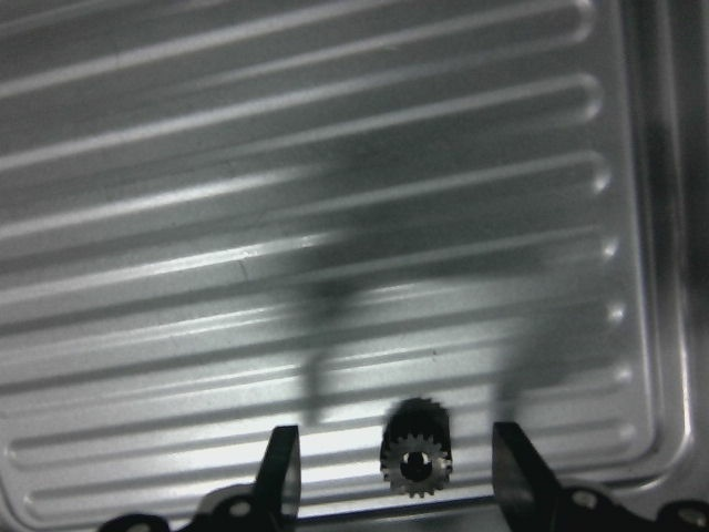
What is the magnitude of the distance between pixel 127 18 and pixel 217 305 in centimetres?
8.5

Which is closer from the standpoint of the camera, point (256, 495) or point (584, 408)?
point (256, 495)

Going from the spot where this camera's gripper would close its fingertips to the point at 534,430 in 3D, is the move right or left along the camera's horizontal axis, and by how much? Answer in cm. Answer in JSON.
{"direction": "right", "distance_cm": 4.3}

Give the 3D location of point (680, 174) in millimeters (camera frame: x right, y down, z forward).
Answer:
(88, -25, 140)

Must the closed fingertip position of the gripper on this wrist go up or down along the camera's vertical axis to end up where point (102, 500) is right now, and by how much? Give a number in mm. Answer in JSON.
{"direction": "down", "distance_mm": 24}

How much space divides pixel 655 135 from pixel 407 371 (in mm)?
96

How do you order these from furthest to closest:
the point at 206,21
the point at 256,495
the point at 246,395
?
the point at 246,395 > the point at 206,21 > the point at 256,495

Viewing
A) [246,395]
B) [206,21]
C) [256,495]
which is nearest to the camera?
[256,495]

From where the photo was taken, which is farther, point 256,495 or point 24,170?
point 24,170

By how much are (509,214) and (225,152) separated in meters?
0.08

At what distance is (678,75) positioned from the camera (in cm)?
13.4

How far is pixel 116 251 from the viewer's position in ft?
0.52

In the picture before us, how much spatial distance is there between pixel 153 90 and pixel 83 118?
0.90 inches

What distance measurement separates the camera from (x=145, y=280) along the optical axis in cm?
15.9

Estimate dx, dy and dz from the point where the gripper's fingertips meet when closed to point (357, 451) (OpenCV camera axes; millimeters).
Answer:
(-12, 2, 6)

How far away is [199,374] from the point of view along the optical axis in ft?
0.54

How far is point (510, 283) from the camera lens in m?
0.15

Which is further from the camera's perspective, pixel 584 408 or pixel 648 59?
pixel 584 408

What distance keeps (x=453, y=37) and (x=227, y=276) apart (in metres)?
0.09

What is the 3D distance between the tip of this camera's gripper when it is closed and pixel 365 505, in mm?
26

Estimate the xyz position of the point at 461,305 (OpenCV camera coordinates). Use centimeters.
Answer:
(3.1, 1.2, 15.3)

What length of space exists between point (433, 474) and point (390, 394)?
2.6 centimetres

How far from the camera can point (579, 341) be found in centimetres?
15.3

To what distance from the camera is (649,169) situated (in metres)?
0.14

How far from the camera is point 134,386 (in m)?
0.17

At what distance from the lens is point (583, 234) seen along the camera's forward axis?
0.15 meters

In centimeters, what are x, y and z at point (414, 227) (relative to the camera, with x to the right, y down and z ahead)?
(1.7, -1.1, 14.9)
